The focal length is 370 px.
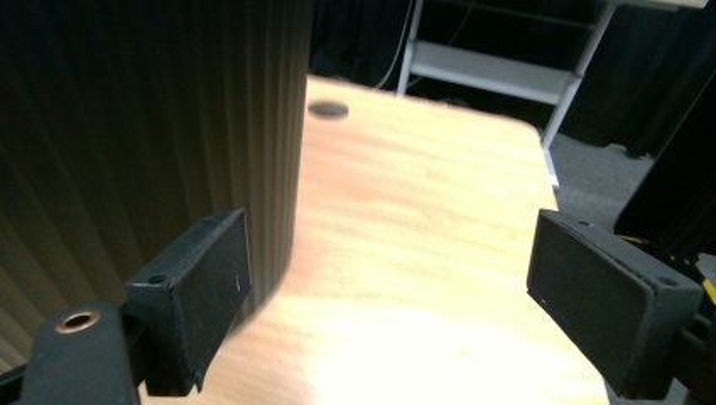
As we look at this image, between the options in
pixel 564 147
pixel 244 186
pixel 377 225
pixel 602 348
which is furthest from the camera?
pixel 564 147

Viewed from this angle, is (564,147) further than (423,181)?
Yes

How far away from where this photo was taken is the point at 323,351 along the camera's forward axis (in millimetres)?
197

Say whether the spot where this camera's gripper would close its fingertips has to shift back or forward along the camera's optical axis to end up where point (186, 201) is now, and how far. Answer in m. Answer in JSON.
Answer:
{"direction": "forward", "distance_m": 0.018}

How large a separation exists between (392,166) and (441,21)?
5.515ft

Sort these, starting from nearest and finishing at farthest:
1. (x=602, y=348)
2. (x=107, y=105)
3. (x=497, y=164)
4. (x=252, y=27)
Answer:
(x=602, y=348), (x=107, y=105), (x=252, y=27), (x=497, y=164)

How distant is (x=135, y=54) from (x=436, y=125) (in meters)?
0.37

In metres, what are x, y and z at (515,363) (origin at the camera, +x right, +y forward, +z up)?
(0.089, 0.204, -0.090)

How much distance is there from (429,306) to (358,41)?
2023 millimetres

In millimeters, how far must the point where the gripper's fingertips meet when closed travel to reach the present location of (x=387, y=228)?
168

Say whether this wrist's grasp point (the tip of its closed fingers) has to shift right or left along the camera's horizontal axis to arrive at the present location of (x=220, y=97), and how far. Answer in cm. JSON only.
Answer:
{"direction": "left", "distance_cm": 5.4}

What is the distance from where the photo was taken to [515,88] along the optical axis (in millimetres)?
1676

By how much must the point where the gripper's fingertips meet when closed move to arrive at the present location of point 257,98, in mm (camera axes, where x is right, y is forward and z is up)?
(-46, 23, 45)

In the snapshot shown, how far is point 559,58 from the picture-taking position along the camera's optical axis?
1649mm

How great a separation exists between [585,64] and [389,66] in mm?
914

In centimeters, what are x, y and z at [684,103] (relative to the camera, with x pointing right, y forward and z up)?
(151.0, 168.0, 45.6)

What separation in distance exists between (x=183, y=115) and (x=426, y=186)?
24.6cm

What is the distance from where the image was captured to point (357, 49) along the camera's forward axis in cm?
205.5

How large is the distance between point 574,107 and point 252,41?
2086 mm

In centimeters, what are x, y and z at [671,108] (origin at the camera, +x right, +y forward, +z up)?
(147.1, 170.6, 43.9)

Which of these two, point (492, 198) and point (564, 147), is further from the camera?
point (564, 147)

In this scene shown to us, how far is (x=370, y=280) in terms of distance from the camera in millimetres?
238

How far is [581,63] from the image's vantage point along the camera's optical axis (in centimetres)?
151.4

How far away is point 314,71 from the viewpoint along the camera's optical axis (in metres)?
2.23

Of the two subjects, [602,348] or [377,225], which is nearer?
[602,348]

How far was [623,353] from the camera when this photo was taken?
0.212 ft

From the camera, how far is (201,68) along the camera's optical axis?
0.11 meters
